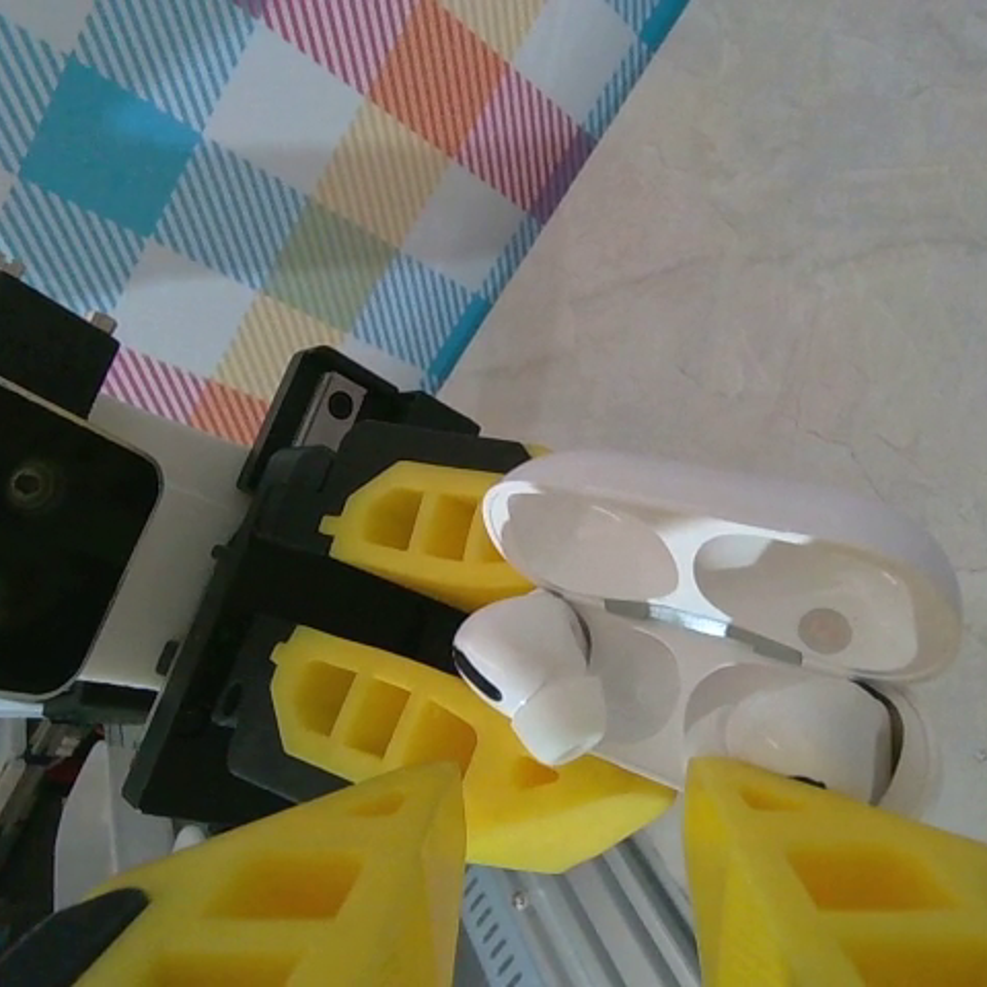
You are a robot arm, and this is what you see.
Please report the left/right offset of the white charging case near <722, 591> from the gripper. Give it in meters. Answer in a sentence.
The lateral move that lines the hand up with the white charging case near <722, 591> is 0.019 meters to the right.
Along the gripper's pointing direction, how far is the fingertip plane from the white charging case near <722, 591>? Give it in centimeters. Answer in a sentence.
In the pointing direction, the distance still to close between the jaws and the white charging case near <722, 591> is 1.8 centimeters.
